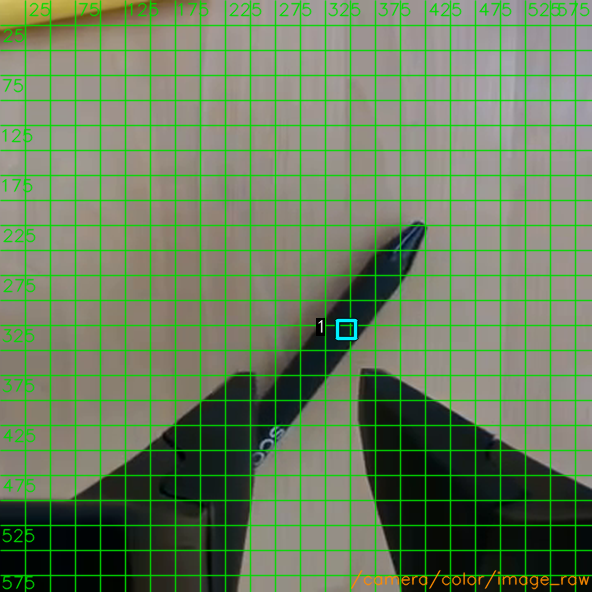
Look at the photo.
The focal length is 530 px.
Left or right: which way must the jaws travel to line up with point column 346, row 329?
right

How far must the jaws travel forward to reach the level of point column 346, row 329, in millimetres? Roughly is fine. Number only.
29

